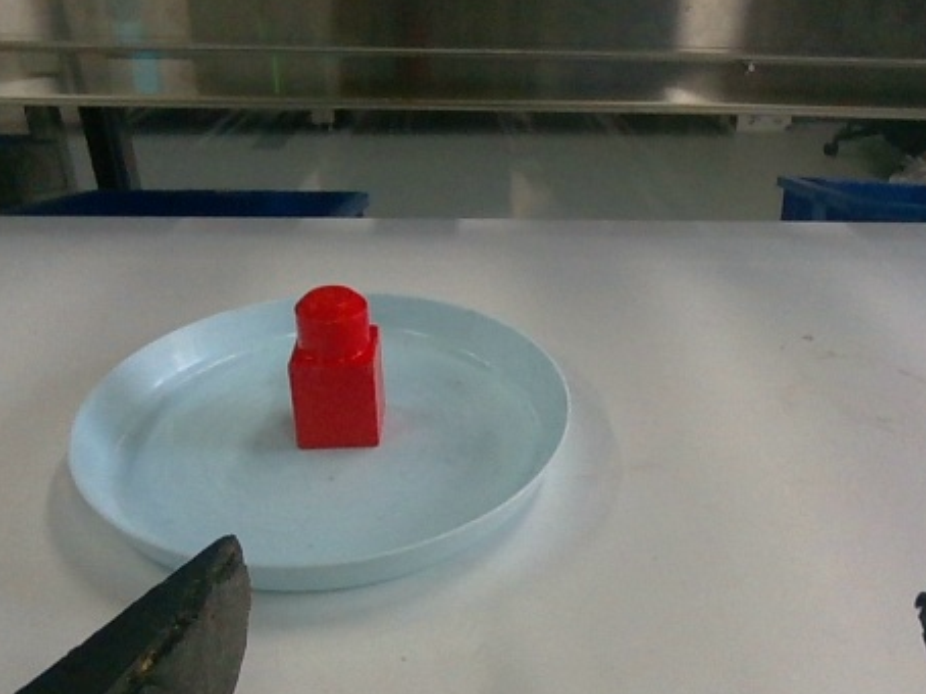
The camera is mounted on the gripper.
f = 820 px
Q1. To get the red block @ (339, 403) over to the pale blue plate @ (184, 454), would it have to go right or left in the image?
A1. left

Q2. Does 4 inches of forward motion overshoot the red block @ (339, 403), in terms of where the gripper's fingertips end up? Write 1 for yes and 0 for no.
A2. 0

